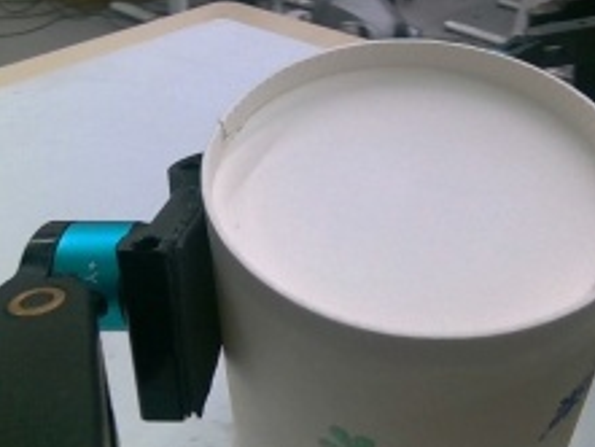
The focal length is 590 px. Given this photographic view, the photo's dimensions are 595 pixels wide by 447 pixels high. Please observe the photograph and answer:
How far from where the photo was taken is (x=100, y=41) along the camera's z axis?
0.60 meters

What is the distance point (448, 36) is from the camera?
2.60 meters

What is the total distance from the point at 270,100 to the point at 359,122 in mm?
17

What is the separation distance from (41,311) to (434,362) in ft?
0.15

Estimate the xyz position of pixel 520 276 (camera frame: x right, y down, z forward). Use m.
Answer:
(0.030, 0.007, 0.077)

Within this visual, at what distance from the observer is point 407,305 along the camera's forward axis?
0.08m

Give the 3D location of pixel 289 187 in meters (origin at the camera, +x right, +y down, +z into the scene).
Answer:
(-0.001, -0.006, 0.090)

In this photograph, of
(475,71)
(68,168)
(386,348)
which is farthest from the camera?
(68,168)

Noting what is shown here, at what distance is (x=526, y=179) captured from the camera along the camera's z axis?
89 mm

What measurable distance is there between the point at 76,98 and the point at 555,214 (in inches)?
17.12

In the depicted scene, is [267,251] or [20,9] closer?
[267,251]

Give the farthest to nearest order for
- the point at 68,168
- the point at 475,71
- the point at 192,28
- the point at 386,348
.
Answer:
the point at 192,28 > the point at 68,168 > the point at 475,71 > the point at 386,348

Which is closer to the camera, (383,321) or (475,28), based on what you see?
(383,321)

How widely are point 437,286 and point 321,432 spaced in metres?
0.03

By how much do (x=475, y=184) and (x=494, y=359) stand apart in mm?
30

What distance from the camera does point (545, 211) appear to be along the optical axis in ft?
0.28

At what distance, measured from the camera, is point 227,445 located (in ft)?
0.77

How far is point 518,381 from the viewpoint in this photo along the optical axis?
72mm

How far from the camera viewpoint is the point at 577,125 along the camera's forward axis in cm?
9.4

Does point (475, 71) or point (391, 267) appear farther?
point (475, 71)

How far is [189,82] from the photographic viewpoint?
0.50 metres

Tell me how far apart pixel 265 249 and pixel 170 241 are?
1.3 cm

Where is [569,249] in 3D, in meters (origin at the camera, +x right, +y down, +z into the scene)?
(0.038, 0.004, 0.079)
